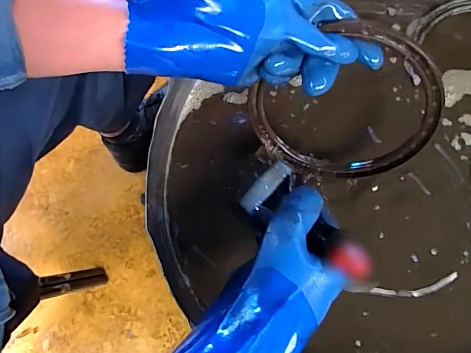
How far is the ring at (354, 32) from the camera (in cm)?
39.7
